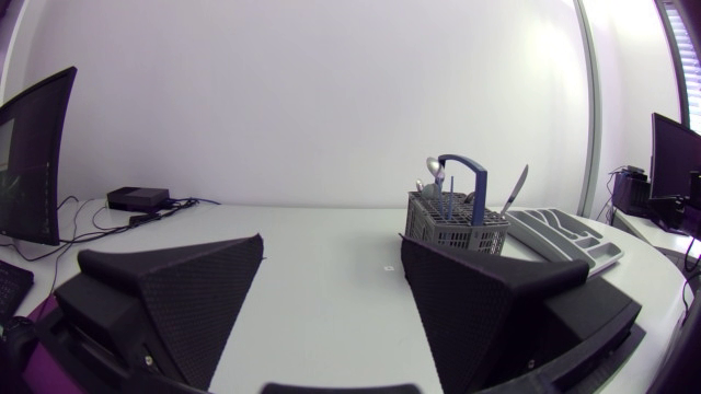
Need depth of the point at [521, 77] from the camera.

78.0 cm from the camera.

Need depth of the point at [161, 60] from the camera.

65.3 cm from the camera.

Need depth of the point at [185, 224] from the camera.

58.1 cm from the camera.

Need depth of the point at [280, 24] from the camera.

67.9 cm from the camera.

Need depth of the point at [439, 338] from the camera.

6.2 cm from the camera.

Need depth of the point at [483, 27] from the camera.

72.5 cm from the camera.

